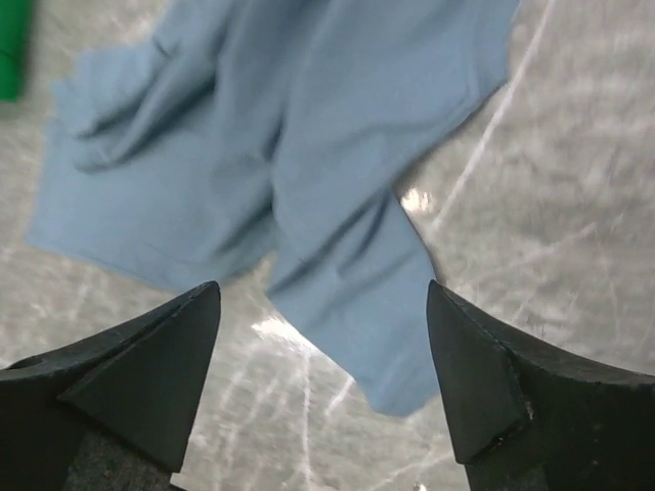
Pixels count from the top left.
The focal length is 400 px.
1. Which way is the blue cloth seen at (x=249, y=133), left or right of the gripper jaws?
left
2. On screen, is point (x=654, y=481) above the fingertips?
no
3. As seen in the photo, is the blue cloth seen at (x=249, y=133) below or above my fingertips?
above
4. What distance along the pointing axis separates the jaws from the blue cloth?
16.5 centimetres
